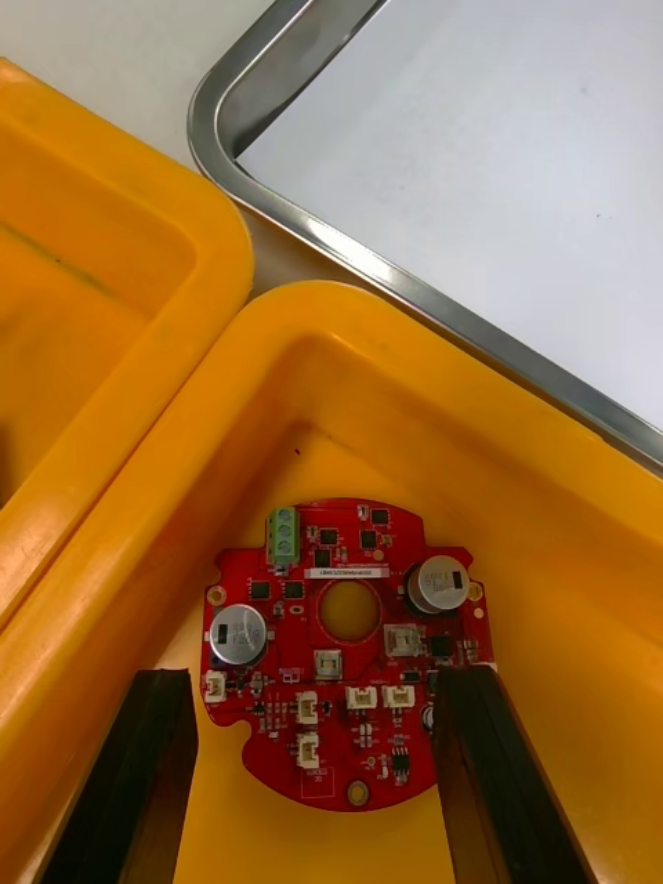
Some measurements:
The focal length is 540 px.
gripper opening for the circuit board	91 mm.
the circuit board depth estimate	159 mm.
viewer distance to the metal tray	206 mm.
